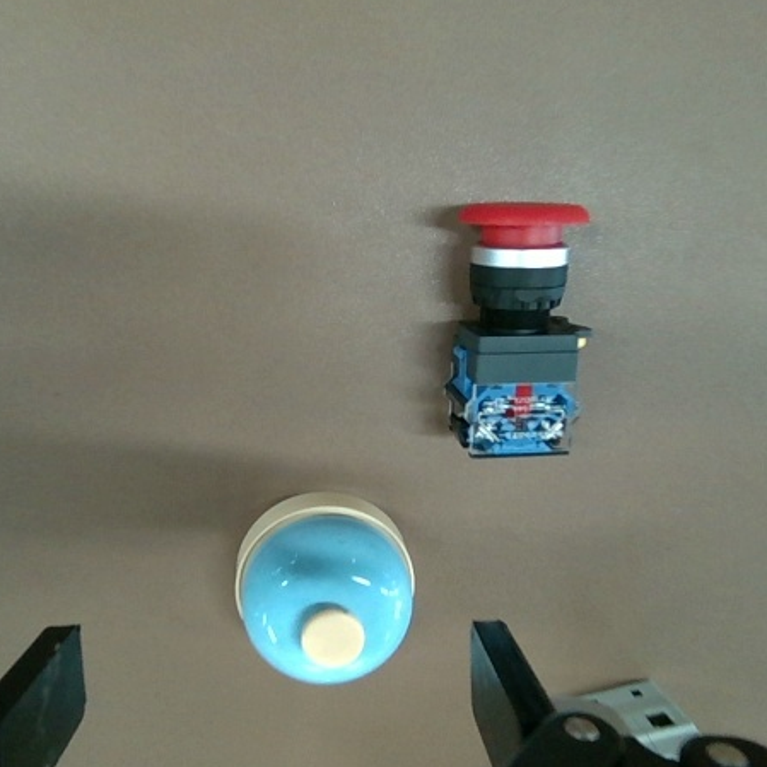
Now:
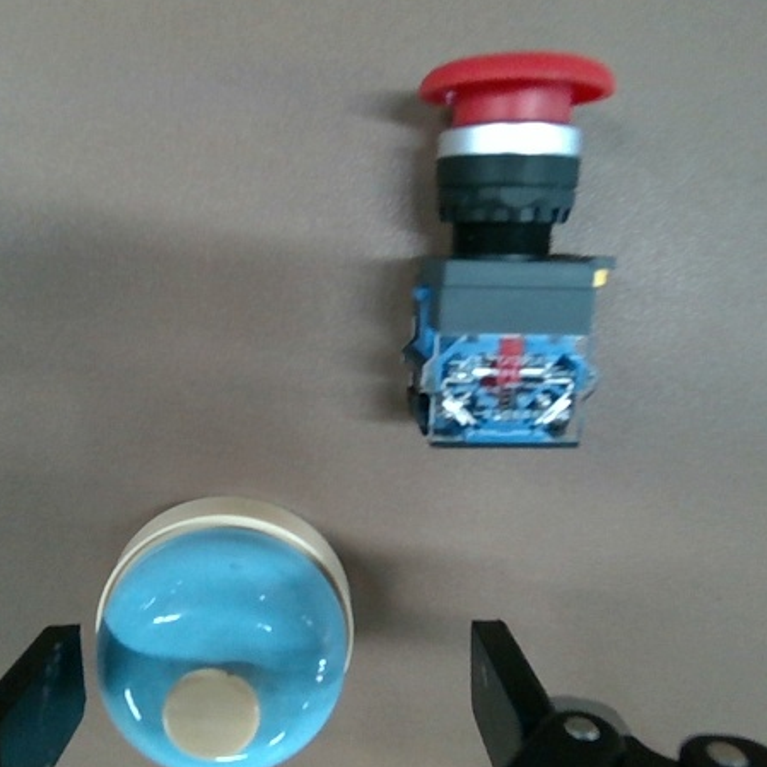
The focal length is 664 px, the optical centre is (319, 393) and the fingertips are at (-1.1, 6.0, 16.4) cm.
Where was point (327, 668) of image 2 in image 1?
[401, 605]
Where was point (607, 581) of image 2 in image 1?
[590, 540]
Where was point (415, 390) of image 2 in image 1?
[457, 417]
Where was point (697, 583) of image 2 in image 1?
[655, 537]
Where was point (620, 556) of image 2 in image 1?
[599, 522]
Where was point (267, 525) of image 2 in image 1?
[352, 511]
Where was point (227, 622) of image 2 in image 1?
[337, 577]
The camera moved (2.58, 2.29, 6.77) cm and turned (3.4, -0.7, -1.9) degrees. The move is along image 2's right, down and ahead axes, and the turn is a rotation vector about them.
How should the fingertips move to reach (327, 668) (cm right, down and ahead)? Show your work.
In image 1: (401, 605)
Lens distortion: small
Corrected for the turn = (401, 605) rotated by (-3.4, 0.7, 1.9) degrees = (403, 652)
Disparity in x = 403 − 327 = 76 px
Pixels from centre = 403 − 319 = 84 px
Depth = (focal length × move right − pixels from centre × move ahead) ÷ disparity = (664 × 2.58 − 84 × 6.77) ÷ 76 = (1713.12 − 568.68) ÷ 76 = 1144.44 ÷ 76 = 15.1 cm
Right of the camera = (x − centre x) × depth ÷ focal length = (327 − 319) × 15.1 ÷ 664 = 0.2 cm
Down from the camera = (y − centre y) × depth ÷ focal length = (668 − 393) × 15.1 ÷ 664 = 6.3 cm
From the fingertips = (right, down, depth) − fingertips = (0.2, 6.3, 15.1) − (-1.1, 6.0, 16.4) = (1.3, 0.3, -1.3) cm
Is that point where the fingertips would close? yes
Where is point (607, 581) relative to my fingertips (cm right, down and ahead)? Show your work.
In image 1: (590, 540)
Lens distortion: small, but there's too little parallax to triangulate reliably
Depth by eye ≈ 17.8 cm
Right of the camera = (x − centre x) × depth ÷ focal length = (607 − 319) × 17.8 ÷ 664 = 7.7 cm
Down from the camera = (y − centre y) × depth ÷ focal length = (581 − 393) × 17.8 ÷ 664 = 5.0 cm
From the fingertips = (right, down, depth) − fingertips = (7.7, 5.0, 17.8) − (-1.1, 6.0, 16.4) = (8.8, -1.0, 1.4) cm
Is that point where the fingertips would close? no
